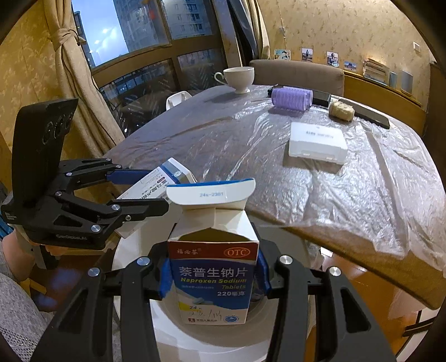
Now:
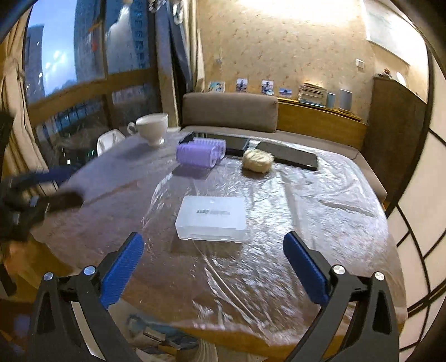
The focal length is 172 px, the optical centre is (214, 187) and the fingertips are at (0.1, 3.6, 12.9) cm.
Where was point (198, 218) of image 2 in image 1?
[307, 137]
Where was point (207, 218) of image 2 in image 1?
[315, 138]
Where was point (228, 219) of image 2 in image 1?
[332, 140]
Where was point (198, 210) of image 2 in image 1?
[307, 131]
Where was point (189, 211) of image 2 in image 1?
[299, 132]
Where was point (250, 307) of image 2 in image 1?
[355, 214]
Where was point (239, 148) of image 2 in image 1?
[324, 99]
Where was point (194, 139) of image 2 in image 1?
[284, 87]
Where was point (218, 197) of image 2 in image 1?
[320, 126]
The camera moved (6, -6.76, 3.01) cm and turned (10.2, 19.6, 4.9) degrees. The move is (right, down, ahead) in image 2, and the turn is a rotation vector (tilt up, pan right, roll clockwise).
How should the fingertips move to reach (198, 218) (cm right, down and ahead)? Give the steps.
In image 1: (307, 137)
Lens distortion: too large to triangulate
Depth by eye ≈ 18.9 cm
Right of the camera ≈ -1.9 cm
Down from the camera ≈ 3.5 cm
Offset = (right, down, depth) - fingertips = (-1.9, 3.5, 18.9) - (0.1, 3.6, 12.9) = (-2.0, -0.1, 6.0) cm
If I closed now, would that point be between the fingertips? no
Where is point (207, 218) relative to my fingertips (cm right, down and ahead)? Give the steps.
In image 1: (315, 138)
Lens distortion: too large to triangulate
Depth by eye ≈ 19.0 cm
Right of the camera = (x - centre x) * depth / focal length = (207 - 214) * 19.0 / 172 = -0.8 cm
Down from the camera = (y - centre y) * depth / focal length = (218 - 187) * 19.0 / 172 = 3.4 cm
Offset = (right, down, depth) - fingertips = (-0.8, 3.4, 19.0) - (0.1, 3.6, 12.9) = (-0.9, -0.2, 6.1) cm
If I closed now, would that point be between the fingertips? no
